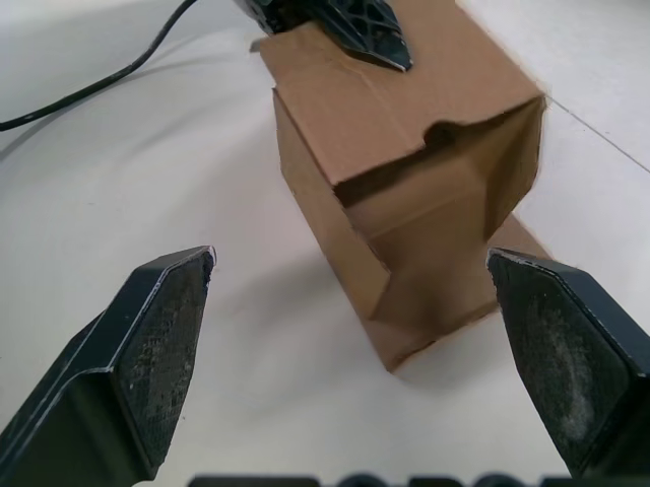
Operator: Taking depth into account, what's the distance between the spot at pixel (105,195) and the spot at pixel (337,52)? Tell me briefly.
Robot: About 0.158 m, straight-line.
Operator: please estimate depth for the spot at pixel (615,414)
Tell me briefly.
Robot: Maybe 0.060 m.
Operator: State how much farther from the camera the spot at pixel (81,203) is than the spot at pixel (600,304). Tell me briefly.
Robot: 0.163 m.
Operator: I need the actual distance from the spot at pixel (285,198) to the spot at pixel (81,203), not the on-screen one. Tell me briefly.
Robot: Best guess: 0.120 m.
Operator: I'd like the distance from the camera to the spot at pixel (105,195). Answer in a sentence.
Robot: That's 0.232 m.
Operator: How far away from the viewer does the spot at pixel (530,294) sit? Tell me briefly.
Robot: Estimated at 0.082 m.
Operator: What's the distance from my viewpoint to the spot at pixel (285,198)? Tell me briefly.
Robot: About 0.226 m.
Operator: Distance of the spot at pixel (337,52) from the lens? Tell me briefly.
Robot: Depth: 0.171 m.
